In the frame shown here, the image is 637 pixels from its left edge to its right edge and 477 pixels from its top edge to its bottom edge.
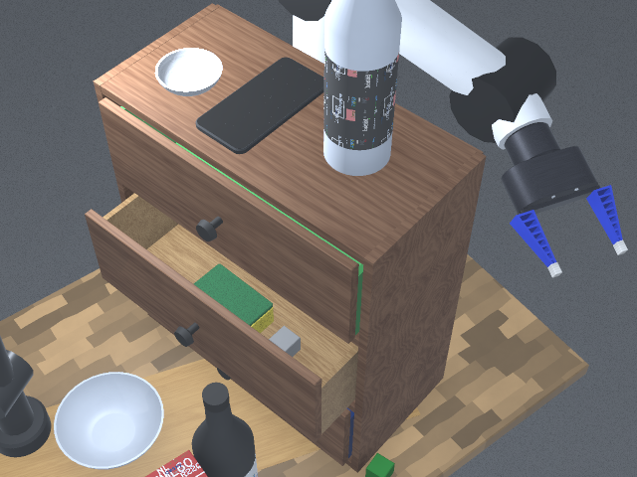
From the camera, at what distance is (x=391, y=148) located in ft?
3.561

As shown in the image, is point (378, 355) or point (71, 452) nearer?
point (378, 355)

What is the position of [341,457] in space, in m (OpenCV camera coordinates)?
(0.032, 0.303, 1.316)

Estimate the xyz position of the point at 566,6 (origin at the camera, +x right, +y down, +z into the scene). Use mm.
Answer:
(789, -739, 3035)

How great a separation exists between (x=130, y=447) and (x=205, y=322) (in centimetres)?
28.9

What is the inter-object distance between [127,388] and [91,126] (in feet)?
4.686

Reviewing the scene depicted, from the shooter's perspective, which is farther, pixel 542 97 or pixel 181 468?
pixel 542 97

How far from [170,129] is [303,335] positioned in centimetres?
35.0

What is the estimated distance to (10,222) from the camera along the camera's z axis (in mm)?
2451

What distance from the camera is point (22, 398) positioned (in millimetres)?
1305

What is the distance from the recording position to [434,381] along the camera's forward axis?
55.56 inches

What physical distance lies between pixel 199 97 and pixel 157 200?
153mm

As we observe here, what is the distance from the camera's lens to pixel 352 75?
0.948 meters

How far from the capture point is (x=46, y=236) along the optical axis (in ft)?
7.944

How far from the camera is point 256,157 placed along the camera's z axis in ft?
3.530

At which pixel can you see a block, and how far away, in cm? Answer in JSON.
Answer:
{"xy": [287, 341], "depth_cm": 124.7}

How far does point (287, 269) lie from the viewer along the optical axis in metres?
1.088

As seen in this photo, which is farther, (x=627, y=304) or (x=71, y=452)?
(x=627, y=304)
